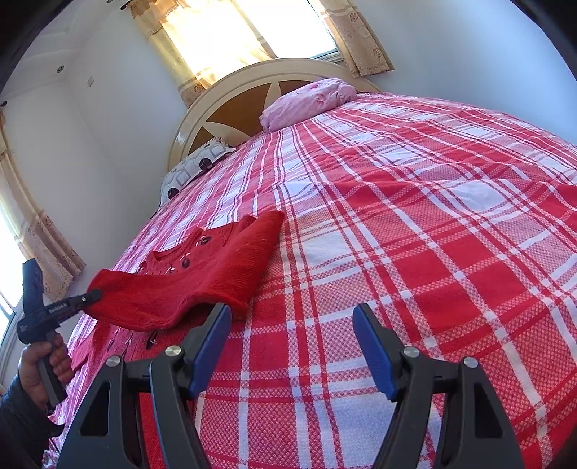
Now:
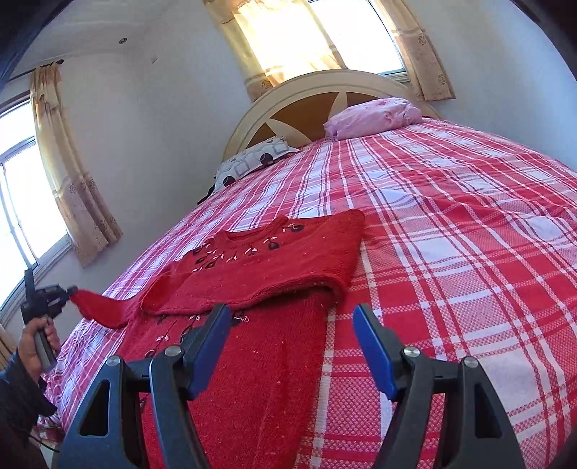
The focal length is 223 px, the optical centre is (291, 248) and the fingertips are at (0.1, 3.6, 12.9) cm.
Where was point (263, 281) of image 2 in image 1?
[178, 302]
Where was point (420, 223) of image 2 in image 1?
[316, 215]
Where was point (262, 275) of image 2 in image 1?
[178, 296]
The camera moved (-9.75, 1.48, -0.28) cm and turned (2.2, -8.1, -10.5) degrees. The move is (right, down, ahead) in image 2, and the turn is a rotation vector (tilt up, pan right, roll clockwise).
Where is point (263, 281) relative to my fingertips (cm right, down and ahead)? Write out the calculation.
In image 1: (178, 302)
Lens distortion: too large to triangulate
Estimated depth ≈ 25.4 cm
Right of the camera = (x − centre x) × depth ÷ focal length = (263 − 291) × 25.4 ÷ 223 = -3.2 cm
Down from the camera = (y − centre y) × depth ÷ focal length = (281 − 248) × 25.4 ÷ 223 = 3.8 cm
Offset = (right, down, depth) − fingertips = (-3.2, 3.8, 25.4) − (0.1, 3.6, 12.9) = (-3.3, 0.2, 12.5) cm
Between the fingers? no
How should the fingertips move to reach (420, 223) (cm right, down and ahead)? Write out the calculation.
In image 1: (316, 215)
Lens distortion: too large to triangulate
Estimated depth ≈ 25.5 cm
Right of the camera ≈ 16.9 cm
Down from the camera ≈ -3.4 cm
Offset = (right, down, depth) − fingertips = (16.9, -3.4, 25.5) − (0.1, 3.6, 12.9) = (16.8, -7.0, 12.6) cm
Between the fingers? no
